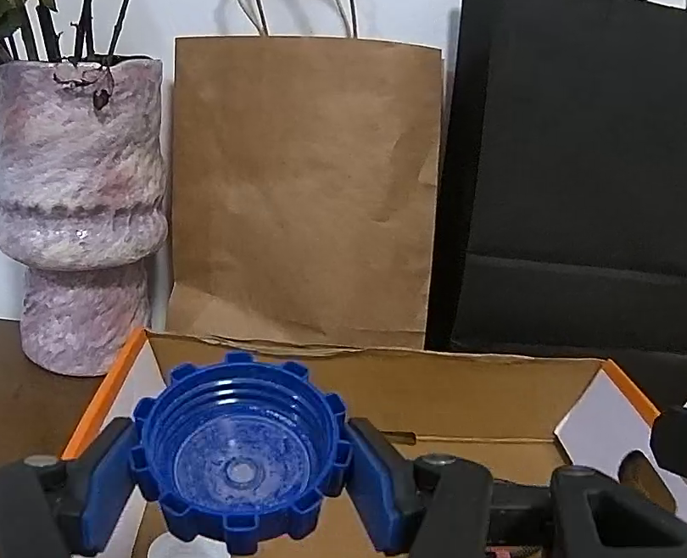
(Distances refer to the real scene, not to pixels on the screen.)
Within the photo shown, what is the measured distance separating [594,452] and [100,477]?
0.366 meters

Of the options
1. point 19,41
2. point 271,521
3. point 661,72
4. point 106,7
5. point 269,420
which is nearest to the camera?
point 271,521

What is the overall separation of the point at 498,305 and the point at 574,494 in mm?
360

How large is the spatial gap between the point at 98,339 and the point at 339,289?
186 mm

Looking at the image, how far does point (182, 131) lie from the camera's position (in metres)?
0.469

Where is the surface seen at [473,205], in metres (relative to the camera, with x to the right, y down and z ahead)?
(0.090, -0.050, 0.426)

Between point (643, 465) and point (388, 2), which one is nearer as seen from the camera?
point (643, 465)

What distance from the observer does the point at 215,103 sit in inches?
18.07

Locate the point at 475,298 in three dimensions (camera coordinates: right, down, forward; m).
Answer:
(0.094, 0.014, 0.442)

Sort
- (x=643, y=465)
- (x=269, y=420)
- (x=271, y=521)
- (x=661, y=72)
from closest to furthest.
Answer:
(x=271, y=521) < (x=269, y=420) < (x=643, y=465) < (x=661, y=72)

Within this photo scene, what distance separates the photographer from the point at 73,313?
1.437 feet

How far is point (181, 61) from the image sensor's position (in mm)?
456

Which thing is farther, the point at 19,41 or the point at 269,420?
the point at 19,41

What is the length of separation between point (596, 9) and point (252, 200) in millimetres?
290

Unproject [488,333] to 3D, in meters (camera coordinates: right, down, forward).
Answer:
(0.106, 0.039, 0.452)

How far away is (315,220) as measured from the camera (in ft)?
1.524

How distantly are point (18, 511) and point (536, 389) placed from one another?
0.397 metres

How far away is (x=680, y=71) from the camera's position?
39.9 cm

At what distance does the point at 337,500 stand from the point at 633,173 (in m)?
0.303

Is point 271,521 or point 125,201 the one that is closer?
point 271,521

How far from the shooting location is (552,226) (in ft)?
1.414

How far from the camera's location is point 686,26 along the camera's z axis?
0.390m

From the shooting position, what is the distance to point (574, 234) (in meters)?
0.433
